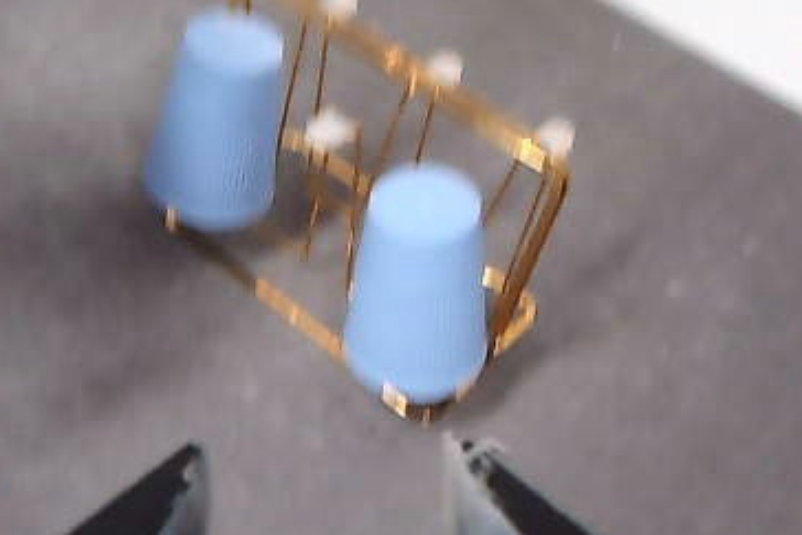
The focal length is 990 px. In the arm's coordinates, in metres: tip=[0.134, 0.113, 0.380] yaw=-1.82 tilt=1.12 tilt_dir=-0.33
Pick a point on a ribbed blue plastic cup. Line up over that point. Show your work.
Ribbed blue plastic cup: pixel (208, 170)
Going straight down, the gripper lands: below the image
Offset right in the image ~ -0.029 m
Offset up in the image ~ 0.344 m
Image right, in the arm's axes = (cos(yaw), sin(yaw)) = (cos(-1.82), sin(-1.82)) = (-0.247, -0.969)
Image up, in the arm's axes = (-sin(yaw), cos(yaw)) = (0.969, -0.247)
Move = offset right * image right + offset up * image up = -0.029 * (-0.247, -0.969) + 0.344 * (0.969, -0.247) = (0.340, -0.057) m
New position = tip + move = (0.134, 0.113) + (0.340, -0.057) = (0.474, 0.056) m
Distance to move = sqrt(0.340**2 + (-0.057)**2) = 0.345 m
Lined up before the move (within 0.02 m)? 0.345 >= 0.02, so no
